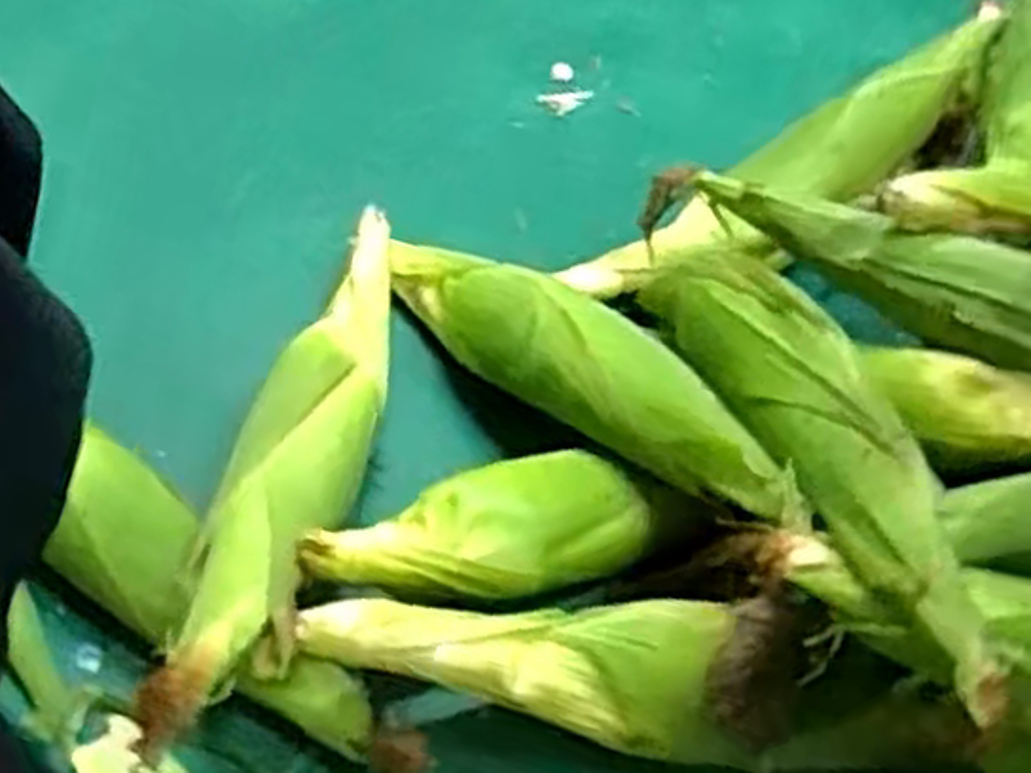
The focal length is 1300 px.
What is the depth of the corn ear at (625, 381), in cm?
66.9
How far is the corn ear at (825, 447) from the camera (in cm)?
57.2
